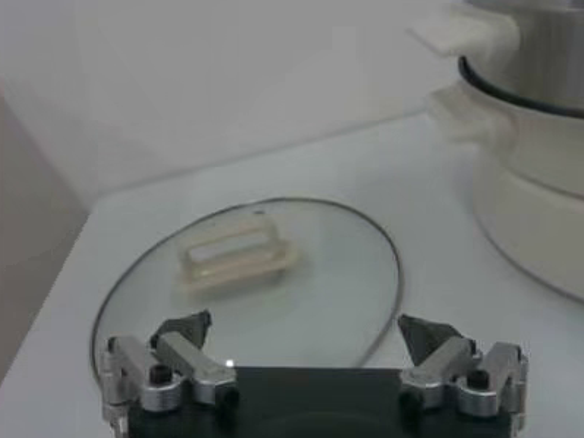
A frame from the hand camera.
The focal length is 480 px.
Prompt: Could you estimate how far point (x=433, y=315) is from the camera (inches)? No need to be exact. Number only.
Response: 14

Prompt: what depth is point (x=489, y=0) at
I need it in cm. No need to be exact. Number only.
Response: 28

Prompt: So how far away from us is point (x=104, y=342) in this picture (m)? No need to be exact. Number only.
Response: 0.42

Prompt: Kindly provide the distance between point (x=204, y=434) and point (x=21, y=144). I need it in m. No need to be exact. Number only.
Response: 0.64

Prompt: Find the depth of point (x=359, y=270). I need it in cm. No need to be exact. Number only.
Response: 43

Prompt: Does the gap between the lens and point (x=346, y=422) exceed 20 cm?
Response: No.

